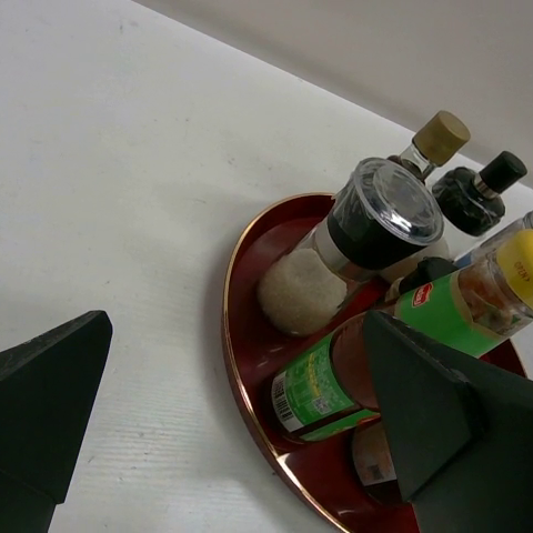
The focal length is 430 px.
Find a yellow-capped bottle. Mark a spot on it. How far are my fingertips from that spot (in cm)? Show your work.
Where the fingertips would meet: at (234, 321), depth ≈ 14.9 cm
Yellow-capped bottle: at (529, 280), depth ≈ 15.1 cm
Ahead = object depth - fingertip depth = 15.1 - 14.9 = 0.2 cm
Right of the fingertips ≈ 10.4 cm
Down from the fingertips ≈ -1.4 cm
Distance = sqrt(ahead^2 + right^2 + down^2) = sqrt(0.2^2 + 10.4^2 + (-1.4)^2) = 10.5 cm
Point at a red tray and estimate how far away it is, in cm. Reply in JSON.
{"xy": [317, 471], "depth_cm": 28.1}
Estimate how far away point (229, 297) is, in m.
0.32
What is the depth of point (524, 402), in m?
0.07
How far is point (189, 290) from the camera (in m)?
0.32
